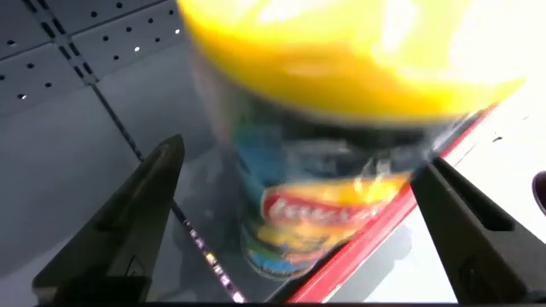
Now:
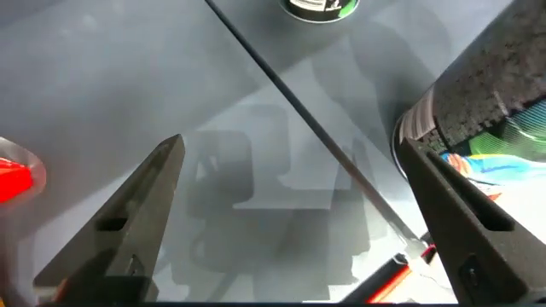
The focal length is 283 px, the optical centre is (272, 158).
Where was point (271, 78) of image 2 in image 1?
hidden
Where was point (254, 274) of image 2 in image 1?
out of view
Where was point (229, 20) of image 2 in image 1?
[128, 133]
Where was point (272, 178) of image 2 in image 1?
hidden
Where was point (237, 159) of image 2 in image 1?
hidden
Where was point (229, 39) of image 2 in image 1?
[125, 148]
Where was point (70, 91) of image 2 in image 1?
out of view
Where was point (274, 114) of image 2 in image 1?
hidden
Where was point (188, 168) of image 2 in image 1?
hidden
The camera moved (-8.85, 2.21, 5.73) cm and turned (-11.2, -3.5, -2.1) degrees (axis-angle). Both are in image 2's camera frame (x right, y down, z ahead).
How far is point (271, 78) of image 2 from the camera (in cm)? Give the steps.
Match in image 1: hidden, so can't triangulate
Depth ≈ 19.8 cm
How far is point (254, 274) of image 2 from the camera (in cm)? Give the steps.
Match in image 1: out of view, so can't triangulate
Depth ≈ 15.7 cm
